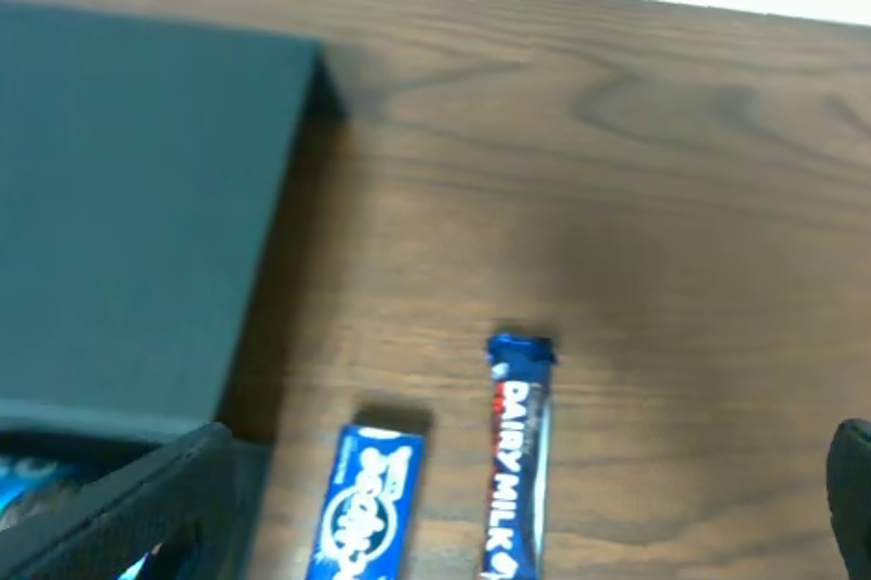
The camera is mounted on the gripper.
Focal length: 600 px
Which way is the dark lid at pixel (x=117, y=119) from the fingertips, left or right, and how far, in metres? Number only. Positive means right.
-0.18
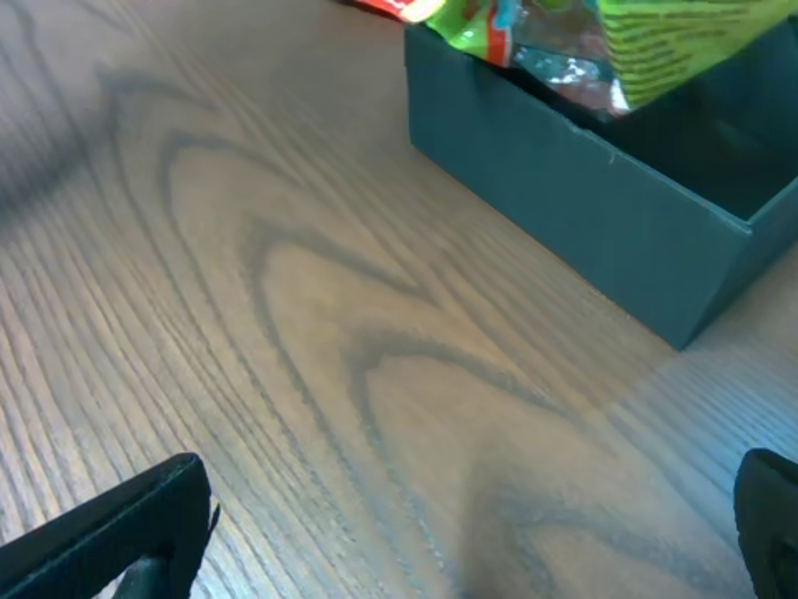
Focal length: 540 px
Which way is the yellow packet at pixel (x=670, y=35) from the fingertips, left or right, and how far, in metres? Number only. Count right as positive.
+0.07
